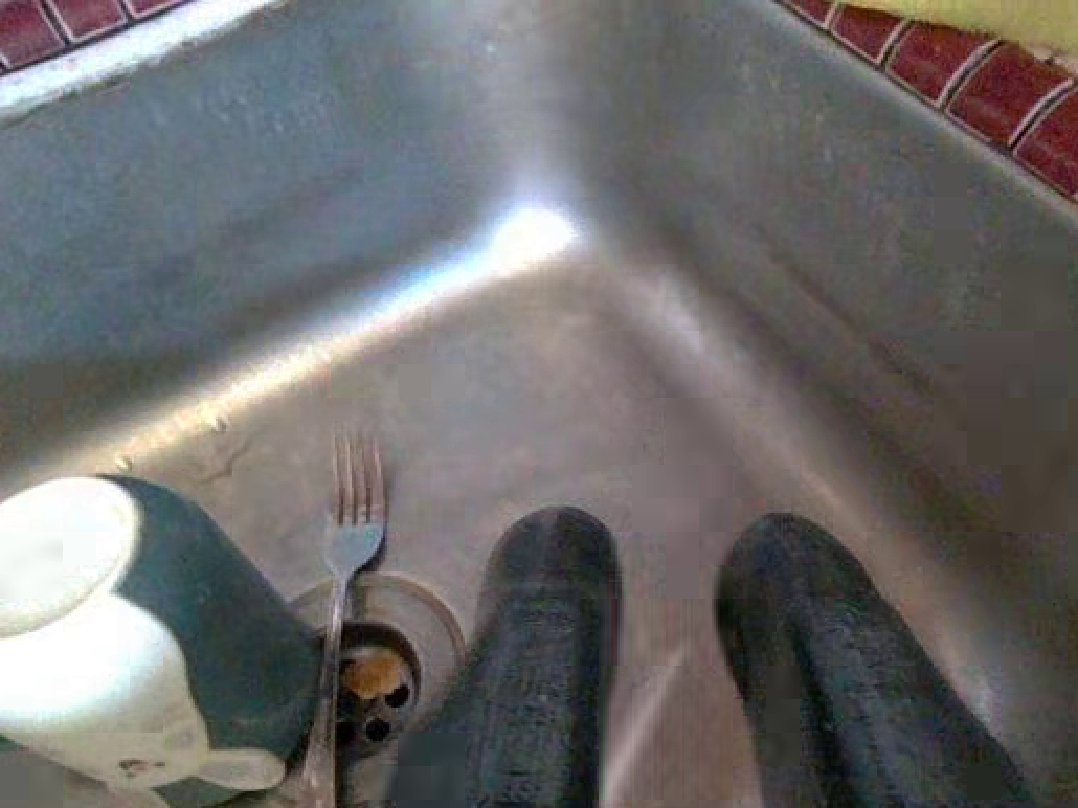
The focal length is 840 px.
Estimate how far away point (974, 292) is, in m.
0.211
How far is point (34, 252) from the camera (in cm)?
26.6
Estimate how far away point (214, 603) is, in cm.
23.0
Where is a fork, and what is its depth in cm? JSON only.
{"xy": [325, 687], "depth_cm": 29.3}
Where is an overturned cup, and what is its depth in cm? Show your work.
Position in the image: (86, 637)
Opposite edges: (68, 767), (195, 505)
Size in pixels = √((195 - 68)² + (767 - 505)²) = 291 px
Physical size ≈ 7.9 cm
Depth = focal length · physical size / size in pixels = 840 · 7.9 / 291 = 22.8 cm
